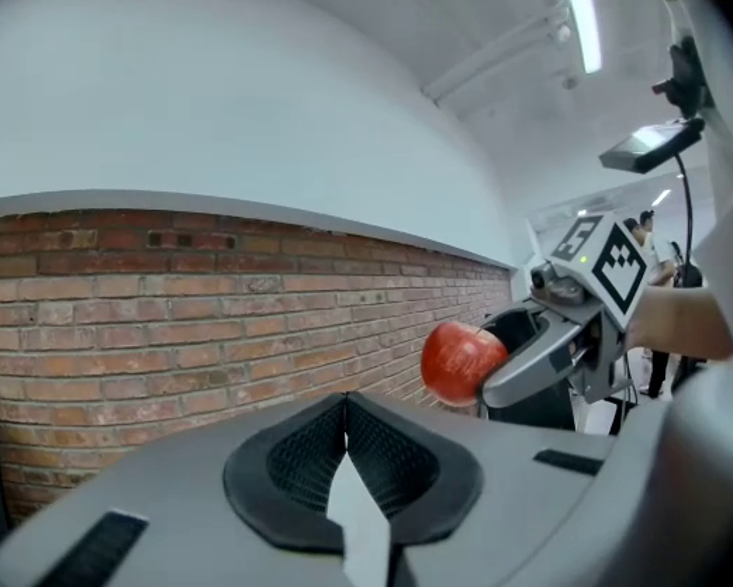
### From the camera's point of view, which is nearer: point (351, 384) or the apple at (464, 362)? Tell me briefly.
The apple at (464, 362), it seems.

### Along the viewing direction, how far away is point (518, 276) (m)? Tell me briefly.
2.625 meters, roughly.

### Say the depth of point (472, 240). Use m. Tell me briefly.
I'd say 1.322 meters.

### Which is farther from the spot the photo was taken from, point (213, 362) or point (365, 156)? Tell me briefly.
Point (365, 156), I'd say.

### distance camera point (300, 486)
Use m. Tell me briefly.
Approximately 0.067 meters.

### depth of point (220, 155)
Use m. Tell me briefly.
The depth is 0.367 meters.

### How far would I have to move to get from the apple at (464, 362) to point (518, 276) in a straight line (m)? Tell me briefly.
roughly 3.197 meters

